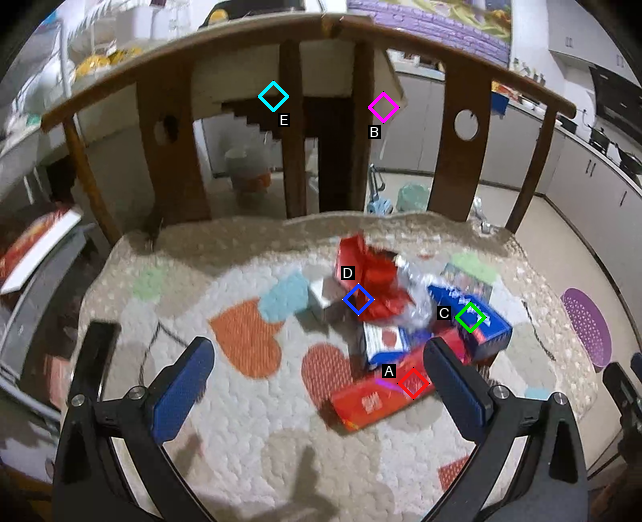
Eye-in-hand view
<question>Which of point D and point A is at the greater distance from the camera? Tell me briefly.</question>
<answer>Point D is farther.</answer>
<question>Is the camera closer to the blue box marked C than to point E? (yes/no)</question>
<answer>yes</answer>
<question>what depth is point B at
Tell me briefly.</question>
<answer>Approximately 0.30 metres.</answer>
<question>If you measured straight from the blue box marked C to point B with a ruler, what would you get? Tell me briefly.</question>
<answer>They're about 0.31 metres apart.</answer>
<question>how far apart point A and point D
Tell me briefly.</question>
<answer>0.10 metres or so.</answer>
